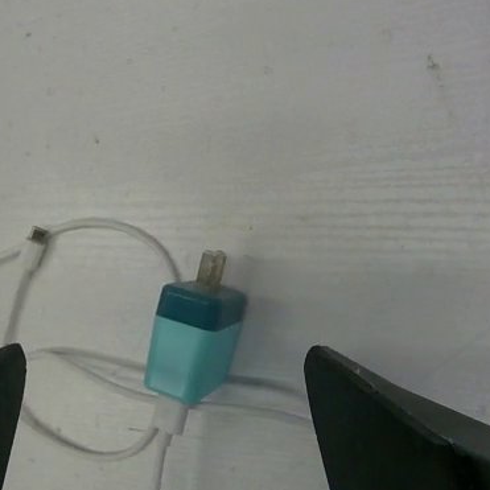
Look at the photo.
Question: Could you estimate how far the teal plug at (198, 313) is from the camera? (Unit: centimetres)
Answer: 20.1 cm

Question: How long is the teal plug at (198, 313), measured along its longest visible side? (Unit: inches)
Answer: 2.4 in

